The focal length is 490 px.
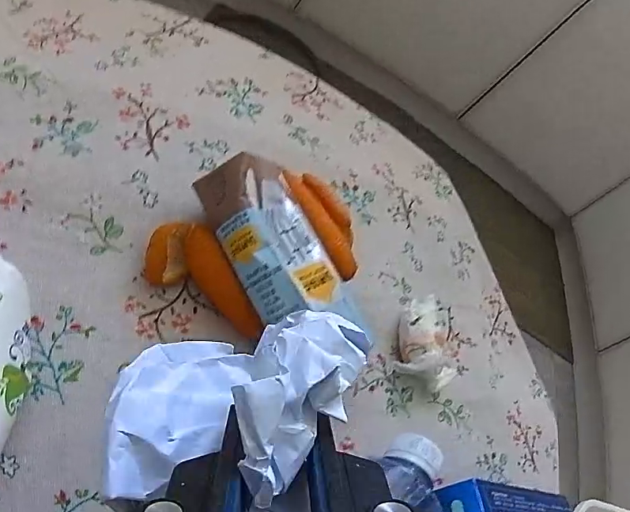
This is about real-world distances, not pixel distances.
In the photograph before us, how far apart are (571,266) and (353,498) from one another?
116.7cm

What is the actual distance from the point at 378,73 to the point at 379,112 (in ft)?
0.271

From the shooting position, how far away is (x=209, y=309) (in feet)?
0.832

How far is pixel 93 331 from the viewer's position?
0.212 m

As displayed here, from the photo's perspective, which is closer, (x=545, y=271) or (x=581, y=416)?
(x=581, y=416)

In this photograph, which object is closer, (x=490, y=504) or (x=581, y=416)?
(x=490, y=504)

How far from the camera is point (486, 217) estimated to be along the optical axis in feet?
3.298

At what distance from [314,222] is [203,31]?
0.189 metres

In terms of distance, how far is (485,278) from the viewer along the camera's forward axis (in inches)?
16.77

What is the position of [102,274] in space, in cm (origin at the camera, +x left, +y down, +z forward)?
(10.6, 0.8, 22.8)

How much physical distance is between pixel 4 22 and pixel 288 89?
0.225 metres

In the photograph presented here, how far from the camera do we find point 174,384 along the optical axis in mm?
105

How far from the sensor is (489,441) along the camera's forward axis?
0.319m

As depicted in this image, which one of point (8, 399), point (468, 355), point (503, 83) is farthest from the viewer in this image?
point (503, 83)

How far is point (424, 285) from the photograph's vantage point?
0.360 meters

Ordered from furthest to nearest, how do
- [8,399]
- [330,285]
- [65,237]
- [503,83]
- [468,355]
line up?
[503,83]
[468,355]
[330,285]
[65,237]
[8,399]

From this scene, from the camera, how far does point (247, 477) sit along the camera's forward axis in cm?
8.7

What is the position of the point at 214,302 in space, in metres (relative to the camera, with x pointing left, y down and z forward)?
(0.052, 0.024, 0.248)

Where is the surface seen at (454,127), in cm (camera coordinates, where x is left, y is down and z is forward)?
(-30.7, -28.3, 101.6)

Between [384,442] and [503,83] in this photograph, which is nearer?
[384,442]

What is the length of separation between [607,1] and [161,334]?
928mm

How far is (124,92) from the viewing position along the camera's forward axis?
0.282 meters

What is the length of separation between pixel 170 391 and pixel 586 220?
1.184 metres
